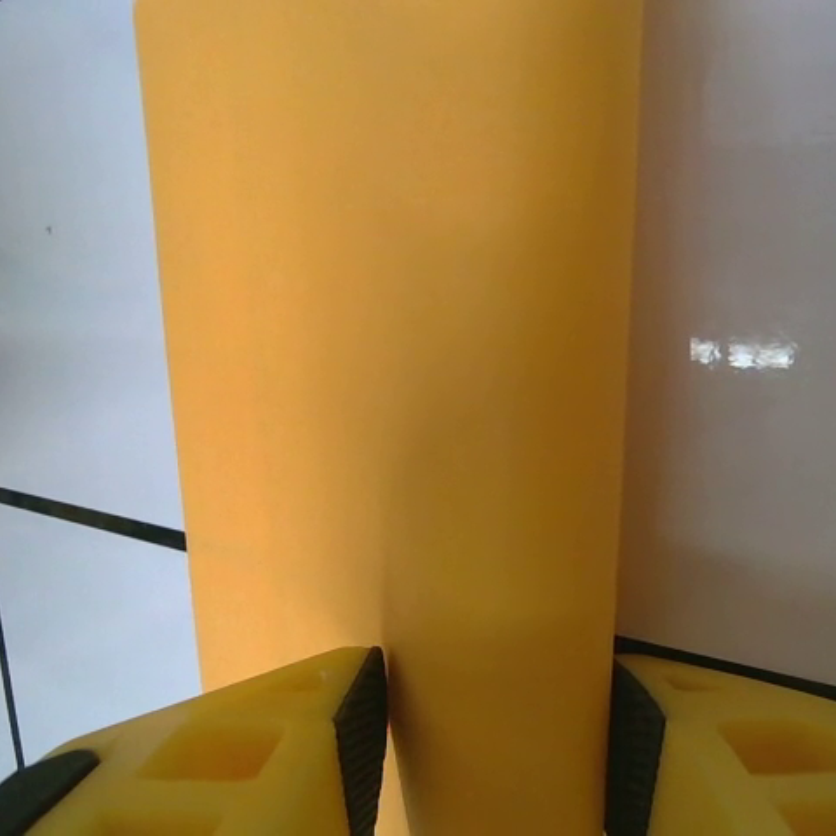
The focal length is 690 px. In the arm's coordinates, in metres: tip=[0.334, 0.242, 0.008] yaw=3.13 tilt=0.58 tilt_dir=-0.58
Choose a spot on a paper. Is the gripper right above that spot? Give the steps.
Paper: pixel (399, 349)
Going straight down, the gripper lands at: (498, 679)
Gap right in the picture ≈ -0.008 m
Gap up in the picture ≈ 0.045 m
Picture right, in the arm's axes = (cos(yaw), sin(yaw)) = (cos(3.13), sin(3.13)) = (-1.000, 0.012)
Picture up, in the arm's axes = (-sin(yaw), cos(yaw)) = (-0.012, -1.000)
Move = gap right × picture right + gap up × picture up = -0.008 × (-1.000, 0.012) + 0.045 × (-0.012, -1.000) = (0.007, -0.045) m
Target = tip + move = (0.334, 0.242) + (0.007, -0.045) = (0.341, 0.197) m
Distance to move = √(0.007² + (-0.045)²) = 0.046 m
Lined up (within 0.02 m)? 0.046 ≥ 0.02, so no
